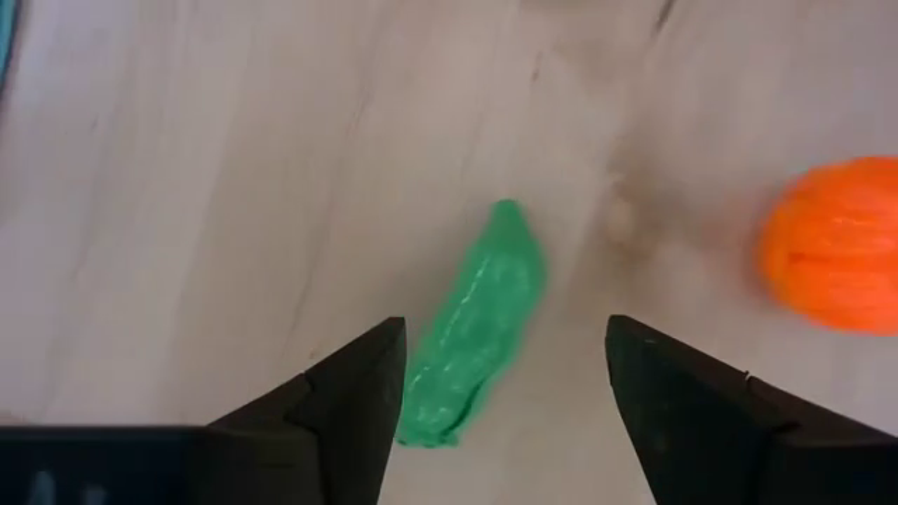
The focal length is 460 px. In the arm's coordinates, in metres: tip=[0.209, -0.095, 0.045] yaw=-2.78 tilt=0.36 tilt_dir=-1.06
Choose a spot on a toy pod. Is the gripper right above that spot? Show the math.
Toy pod: pixel (474, 326)
Spot straight below the gripper: (491, 318)
Offset right in the picture ≈ -0.005 m
Offset up in the picture ≈ -0.002 m
Picture right, in the arm's axes = (cos(yaw), sin(yaw)) = (cos(-2.78), sin(-2.78)) = (-0.935, -0.354)
Picture up, in the arm's axes = (-sin(yaw), cos(yaw)) = (0.354, -0.935)
Move = offset right × picture right + offset up × picture up = -0.005 × (-0.935, -0.354) + (-0.002) × (0.354, -0.935) = (0.004, 0.004) m
Target = tip + move = (0.209, -0.095) + (0.004, 0.004) = (0.213, -0.091) m
Distance to move = √(0.004² + 0.004²) = 0.006 m
Lined up (within 0.02 m)? 0.006 < 0.02, so yes
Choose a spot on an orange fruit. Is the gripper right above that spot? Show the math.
Orange fruit: pixel (838, 244)
Spot straight below the gripper: (491, 318)
Offset right in the picture ≈ 0.098 m
Offset up in the picture ≈ 0.023 m
Picture right, in the arm's axes = (cos(yaw), sin(yaw)) = (cos(-2.78), sin(-2.78)) = (-0.935, -0.354)
Picture up, in the arm's axes = (-sin(yaw), cos(yaw)) = (0.354, -0.935)
Move = offset right × picture right + offset up × picture up = 0.098 × (-0.935, -0.354) + 0.023 × (0.354, -0.935) = (-0.083, -0.056) m
Target = tip + move = (0.209, -0.095) + (-0.083, -0.056) = (0.126, -0.151) m
Distance to move = √((-0.083)² + (-0.056)²) = 0.100 m
Lined up (within 0.02 m)? 0.100 ≥ 0.02, so no
